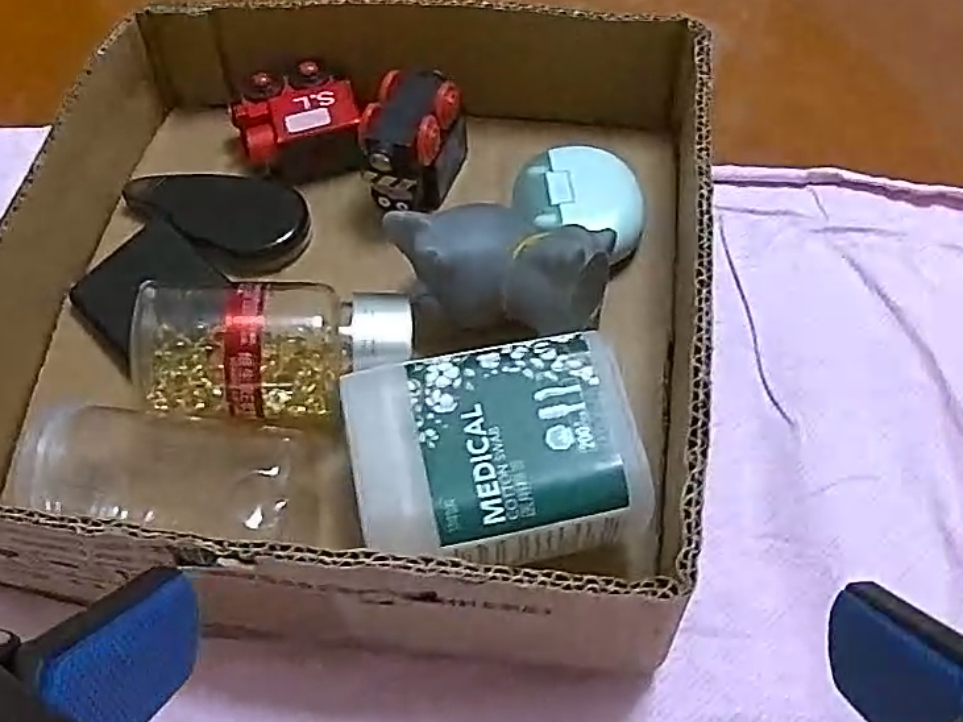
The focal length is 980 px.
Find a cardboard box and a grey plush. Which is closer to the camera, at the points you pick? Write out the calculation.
Cardboard box: at (627, 84), depth: about 40.8 cm
Grey plush: at (473, 257), depth: about 32.5 cm
Depths: 32.5 < 40.8
Closer: grey plush
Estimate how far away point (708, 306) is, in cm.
29.2
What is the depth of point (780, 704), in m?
0.30
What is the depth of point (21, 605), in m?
0.31
